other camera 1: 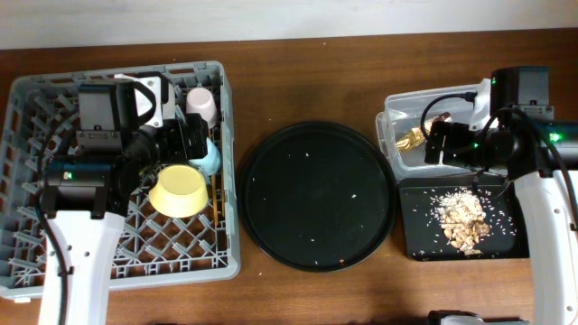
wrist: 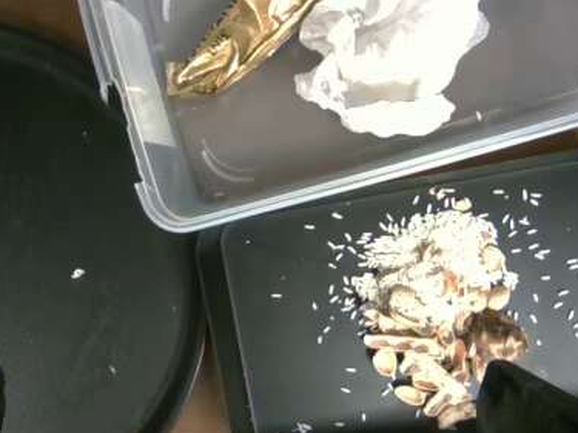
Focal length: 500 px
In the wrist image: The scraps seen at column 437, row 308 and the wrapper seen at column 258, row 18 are 0.21m apart.
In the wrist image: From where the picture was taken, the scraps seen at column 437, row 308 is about 0.33m away.
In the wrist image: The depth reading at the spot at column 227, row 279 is 0.34m.
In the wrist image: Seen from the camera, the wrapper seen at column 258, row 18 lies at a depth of 0.30m.
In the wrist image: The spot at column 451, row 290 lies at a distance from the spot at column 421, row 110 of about 0.12m.
